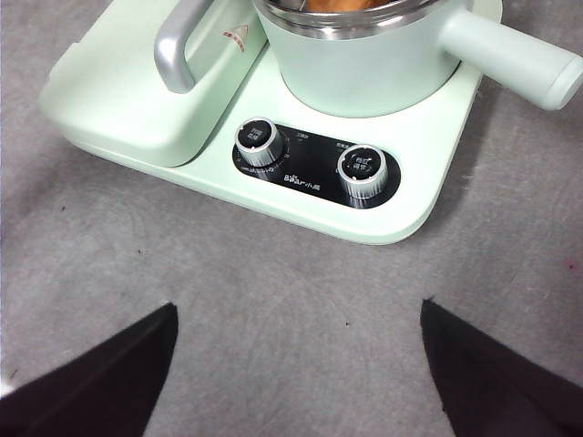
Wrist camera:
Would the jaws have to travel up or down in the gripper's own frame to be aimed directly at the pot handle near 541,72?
In the gripper's own frame, pointing straight at the pot handle near 541,72 requires the gripper to move up.
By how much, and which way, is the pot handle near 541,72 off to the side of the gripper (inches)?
Seen from the wrist camera, the pot handle near 541,72 is offset from the fingertips by 5.4 inches to the right.
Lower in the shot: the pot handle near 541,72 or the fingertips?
The fingertips are lower in the shot.
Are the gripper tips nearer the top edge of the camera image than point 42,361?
Yes.
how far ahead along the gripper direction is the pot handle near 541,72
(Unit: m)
Along the tool axis, the pot handle near 541,72 sits beyond the tool tip by 0.143 meters.
